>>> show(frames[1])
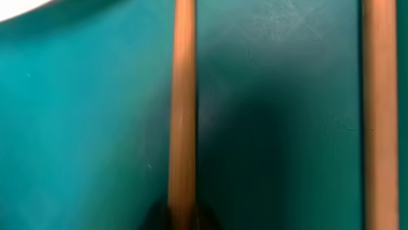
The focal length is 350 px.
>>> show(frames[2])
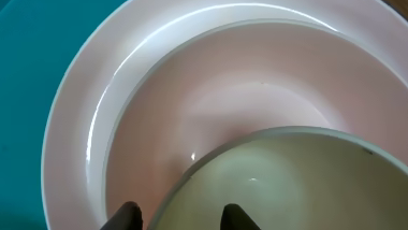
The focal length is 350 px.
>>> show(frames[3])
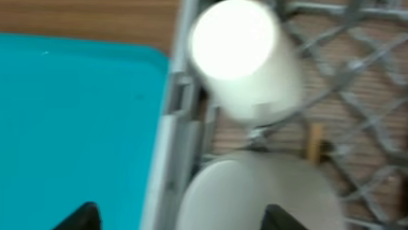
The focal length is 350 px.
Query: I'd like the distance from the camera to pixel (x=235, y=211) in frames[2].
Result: 8.7 centimeters
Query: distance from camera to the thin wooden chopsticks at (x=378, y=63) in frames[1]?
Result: 8.8 centimeters
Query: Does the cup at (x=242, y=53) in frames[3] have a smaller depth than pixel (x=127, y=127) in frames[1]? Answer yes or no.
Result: No
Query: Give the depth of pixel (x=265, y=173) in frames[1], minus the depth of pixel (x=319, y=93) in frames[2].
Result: -6.4 centimeters
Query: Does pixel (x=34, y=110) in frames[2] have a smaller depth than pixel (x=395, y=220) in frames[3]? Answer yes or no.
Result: Yes
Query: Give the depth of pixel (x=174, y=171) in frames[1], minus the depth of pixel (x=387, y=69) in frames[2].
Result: -3.0 centimeters
